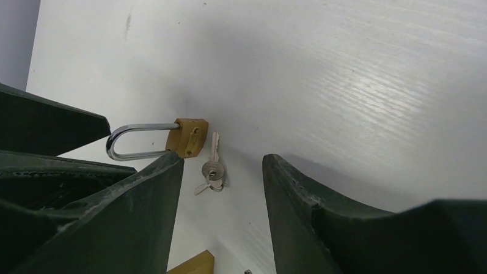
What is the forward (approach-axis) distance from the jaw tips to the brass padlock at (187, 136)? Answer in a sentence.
Measured along the approach axis, the fingertips are short of the brass padlock at (187, 136) by 30 mm.
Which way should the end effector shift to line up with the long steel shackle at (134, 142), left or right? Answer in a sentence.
Compared with the jaws, the long steel shackle at (134, 142) is off to the left.
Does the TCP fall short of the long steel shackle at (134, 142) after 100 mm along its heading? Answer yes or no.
no
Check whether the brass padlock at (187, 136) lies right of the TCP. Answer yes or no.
no
